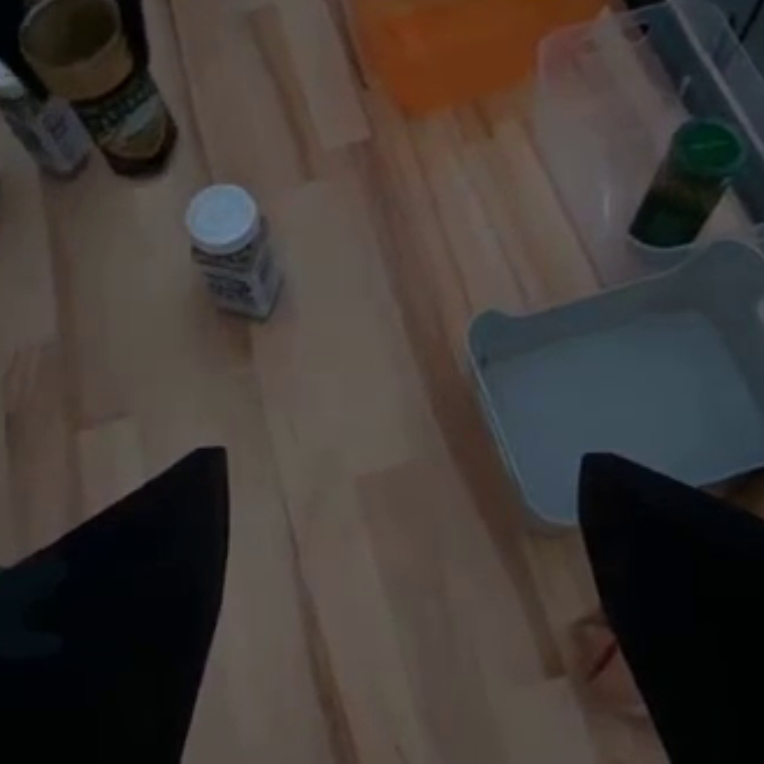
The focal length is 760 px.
To be centred horizontally in the shot, must the green-lidded jar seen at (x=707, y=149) move to the right or to the left?
=> Left.
Does the green-lidded jar have a width above 2 centimeters?
=> Yes.
